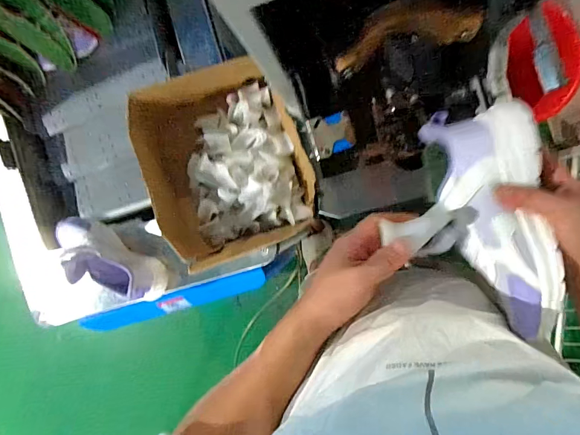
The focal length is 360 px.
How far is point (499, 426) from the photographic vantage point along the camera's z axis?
0.800 feet

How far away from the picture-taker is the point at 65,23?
0.760m

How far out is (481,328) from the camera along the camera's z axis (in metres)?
0.333

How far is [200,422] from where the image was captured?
374mm

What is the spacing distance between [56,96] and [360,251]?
0.833 m

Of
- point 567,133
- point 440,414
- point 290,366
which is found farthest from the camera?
point 567,133

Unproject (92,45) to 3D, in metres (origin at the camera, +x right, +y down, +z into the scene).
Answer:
(-0.427, -0.373, 0.810)

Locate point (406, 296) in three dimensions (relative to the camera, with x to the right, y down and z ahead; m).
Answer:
(0.130, 0.088, 0.400)

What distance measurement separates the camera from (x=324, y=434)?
0.243 meters

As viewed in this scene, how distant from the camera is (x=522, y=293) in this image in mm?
367

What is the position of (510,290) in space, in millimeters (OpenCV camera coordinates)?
(231, 77, 373)

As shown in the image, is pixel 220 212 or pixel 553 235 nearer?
pixel 553 235

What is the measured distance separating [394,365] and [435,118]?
29.3 centimetres

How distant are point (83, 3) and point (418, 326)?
2.864 ft

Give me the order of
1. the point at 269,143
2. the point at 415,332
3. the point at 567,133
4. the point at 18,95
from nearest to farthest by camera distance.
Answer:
the point at 415,332 < the point at 269,143 < the point at 18,95 < the point at 567,133

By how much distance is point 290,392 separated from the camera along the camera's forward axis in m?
0.391

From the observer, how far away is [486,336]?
324mm

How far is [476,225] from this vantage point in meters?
0.391

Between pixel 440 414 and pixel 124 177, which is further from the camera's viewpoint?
pixel 124 177

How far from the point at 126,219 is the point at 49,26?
416mm

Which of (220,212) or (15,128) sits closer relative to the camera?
(220,212)

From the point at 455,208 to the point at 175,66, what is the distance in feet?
2.125

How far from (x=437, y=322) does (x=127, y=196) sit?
781mm
